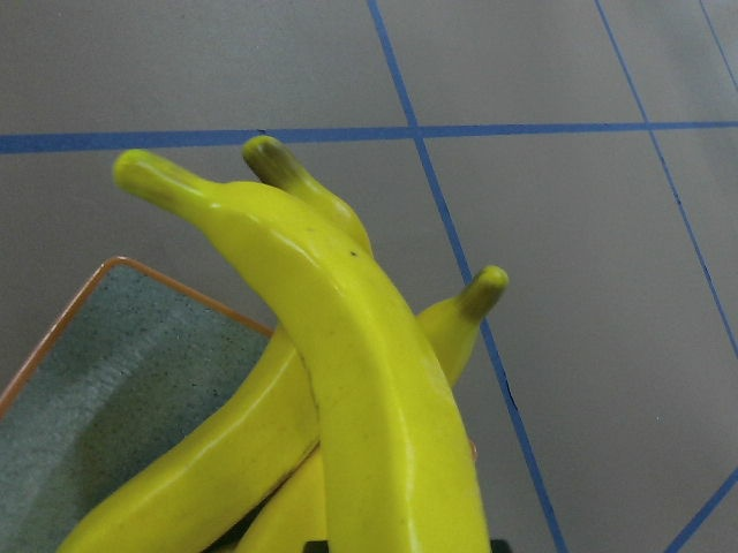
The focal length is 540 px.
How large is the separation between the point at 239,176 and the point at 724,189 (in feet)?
2.367

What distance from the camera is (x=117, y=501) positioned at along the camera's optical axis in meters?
0.190

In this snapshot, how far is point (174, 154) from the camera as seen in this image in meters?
0.304

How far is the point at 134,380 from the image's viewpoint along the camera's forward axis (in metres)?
0.213

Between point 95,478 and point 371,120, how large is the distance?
0.296 metres

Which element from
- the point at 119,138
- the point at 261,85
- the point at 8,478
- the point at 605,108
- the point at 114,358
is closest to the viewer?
the point at 8,478

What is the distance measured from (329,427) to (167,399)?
0.364 feet

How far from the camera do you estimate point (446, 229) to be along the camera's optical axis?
16.20 inches

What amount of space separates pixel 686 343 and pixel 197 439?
0.549 m

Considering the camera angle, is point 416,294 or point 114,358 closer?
point 114,358

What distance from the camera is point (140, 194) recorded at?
17.4 cm

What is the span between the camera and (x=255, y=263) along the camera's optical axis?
0.164m

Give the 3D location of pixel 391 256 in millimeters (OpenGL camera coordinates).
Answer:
(16, 16, -373)

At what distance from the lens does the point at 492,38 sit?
20.50 inches

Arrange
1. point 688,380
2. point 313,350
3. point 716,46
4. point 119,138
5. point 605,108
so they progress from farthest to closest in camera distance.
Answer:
point 716,46 > point 605,108 > point 688,380 > point 119,138 > point 313,350

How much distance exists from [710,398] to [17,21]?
67.4cm

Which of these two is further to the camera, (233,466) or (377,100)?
(377,100)

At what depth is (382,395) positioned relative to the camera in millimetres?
134

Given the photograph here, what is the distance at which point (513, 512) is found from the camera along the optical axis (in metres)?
0.372

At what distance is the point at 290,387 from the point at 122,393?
69 millimetres

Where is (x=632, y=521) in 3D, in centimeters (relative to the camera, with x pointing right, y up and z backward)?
(21.8, -20.1, -44.2)

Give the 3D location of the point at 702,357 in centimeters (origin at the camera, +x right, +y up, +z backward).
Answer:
(36.5, -8.6, -58.4)

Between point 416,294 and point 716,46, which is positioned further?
point 716,46
